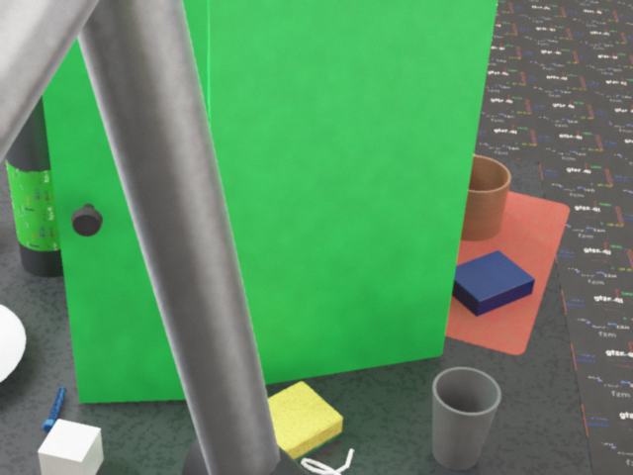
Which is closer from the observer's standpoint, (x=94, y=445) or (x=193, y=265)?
(x=193, y=265)

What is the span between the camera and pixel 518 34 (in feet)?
13.141

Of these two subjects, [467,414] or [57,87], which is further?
[467,414]

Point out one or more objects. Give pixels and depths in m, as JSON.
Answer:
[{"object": "cup", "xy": [461, 427], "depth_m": 0.978}, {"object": "cube", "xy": [71, 450], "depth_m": 0.963}]

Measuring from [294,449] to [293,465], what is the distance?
0.176 m

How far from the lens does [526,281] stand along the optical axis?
4.057 ft

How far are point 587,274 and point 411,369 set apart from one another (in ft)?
5.703

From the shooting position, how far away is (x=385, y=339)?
111.9 cm

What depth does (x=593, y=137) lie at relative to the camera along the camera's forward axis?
3372 mm

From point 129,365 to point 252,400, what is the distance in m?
0.326

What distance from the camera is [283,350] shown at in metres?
1.087

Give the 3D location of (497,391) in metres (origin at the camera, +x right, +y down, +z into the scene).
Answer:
(0.175, 0.148, 0.992)

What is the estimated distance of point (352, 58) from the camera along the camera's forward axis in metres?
0.906

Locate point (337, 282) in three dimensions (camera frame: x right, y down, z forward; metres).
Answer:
(0.022, 0.046, 1.053)

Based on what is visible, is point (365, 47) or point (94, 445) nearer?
point (365, 47)

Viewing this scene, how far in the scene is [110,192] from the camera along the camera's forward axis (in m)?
0.923

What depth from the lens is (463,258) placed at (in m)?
1.310

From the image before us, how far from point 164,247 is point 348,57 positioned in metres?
0.339
